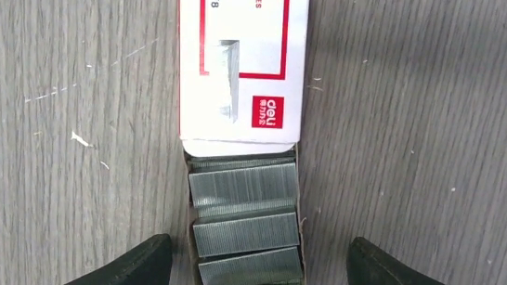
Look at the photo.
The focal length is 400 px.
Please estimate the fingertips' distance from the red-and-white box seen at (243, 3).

approximately 8.1 centimeters

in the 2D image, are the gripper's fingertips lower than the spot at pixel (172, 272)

no

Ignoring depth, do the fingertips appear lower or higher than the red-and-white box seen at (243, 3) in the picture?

lower

